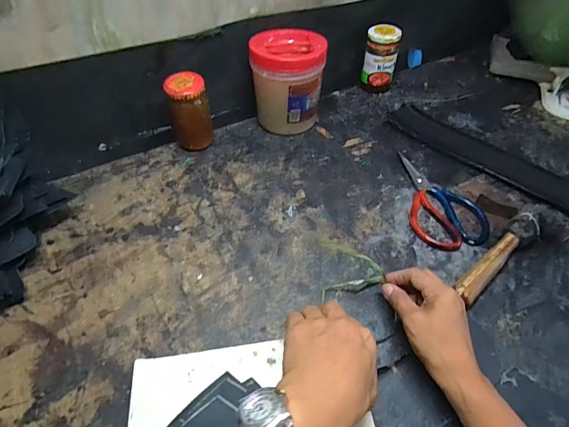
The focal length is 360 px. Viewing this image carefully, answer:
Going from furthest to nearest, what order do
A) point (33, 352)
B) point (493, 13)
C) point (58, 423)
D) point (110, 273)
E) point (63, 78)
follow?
point (493, 13), point (63, 78), point (110, 273), point (33, 352), point (58, 423)

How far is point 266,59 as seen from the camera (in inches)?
21.09

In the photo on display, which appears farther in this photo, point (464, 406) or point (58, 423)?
point (58, 423)

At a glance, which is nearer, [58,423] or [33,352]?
[58,423]

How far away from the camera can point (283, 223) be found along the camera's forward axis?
0.51m

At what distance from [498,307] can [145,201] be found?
490 mm

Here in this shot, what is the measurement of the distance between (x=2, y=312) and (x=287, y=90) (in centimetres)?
47.4

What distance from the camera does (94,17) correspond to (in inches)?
19.33

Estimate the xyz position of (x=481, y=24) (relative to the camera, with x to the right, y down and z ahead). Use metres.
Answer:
(0.452, -0.432, 0.823)

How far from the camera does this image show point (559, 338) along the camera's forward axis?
15.72 inches

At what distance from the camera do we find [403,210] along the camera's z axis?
1.710 feet

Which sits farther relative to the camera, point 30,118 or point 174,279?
point 30,118

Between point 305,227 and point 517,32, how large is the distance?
771mm

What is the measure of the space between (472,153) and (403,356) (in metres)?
0.37

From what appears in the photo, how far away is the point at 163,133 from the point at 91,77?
0.14 metres

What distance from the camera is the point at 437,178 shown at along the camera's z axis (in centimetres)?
56.7

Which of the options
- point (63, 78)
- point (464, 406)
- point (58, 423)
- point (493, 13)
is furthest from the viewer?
point (493, 13)

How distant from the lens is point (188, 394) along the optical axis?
0.34m

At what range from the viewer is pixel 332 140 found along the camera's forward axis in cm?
62.7

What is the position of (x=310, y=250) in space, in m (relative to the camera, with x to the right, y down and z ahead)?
(0.035, 0.049, 0.477)

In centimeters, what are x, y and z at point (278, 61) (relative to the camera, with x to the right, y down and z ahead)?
(-1.0, -22.6, 53.3)

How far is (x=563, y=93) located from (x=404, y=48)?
317mm

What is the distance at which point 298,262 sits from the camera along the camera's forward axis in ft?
1.53
